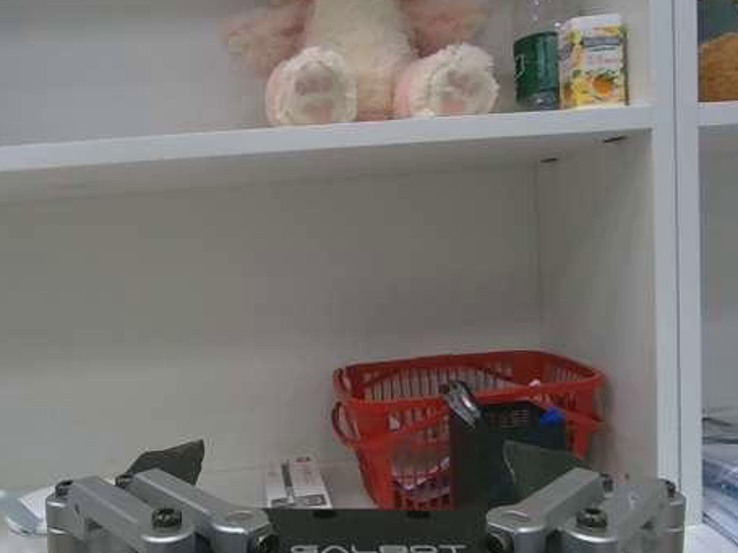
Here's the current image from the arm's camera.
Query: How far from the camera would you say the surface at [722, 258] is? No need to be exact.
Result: It's 79cm away.
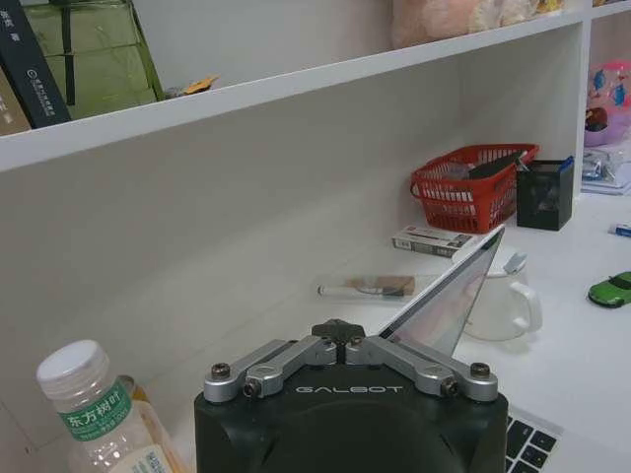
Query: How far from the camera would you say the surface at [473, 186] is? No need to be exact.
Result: It's 69cm away.
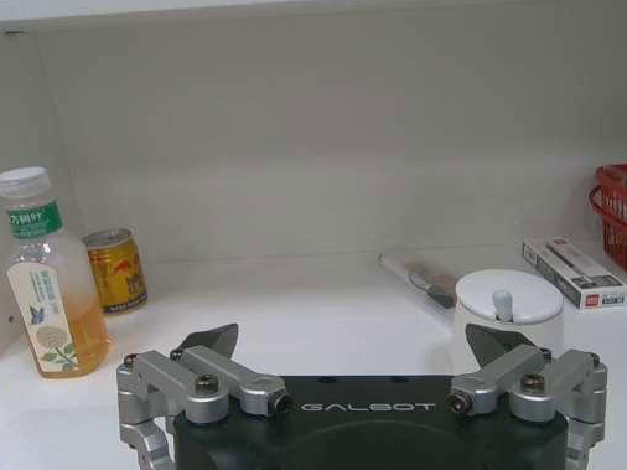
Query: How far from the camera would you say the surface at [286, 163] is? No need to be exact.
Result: It's 68cm away.
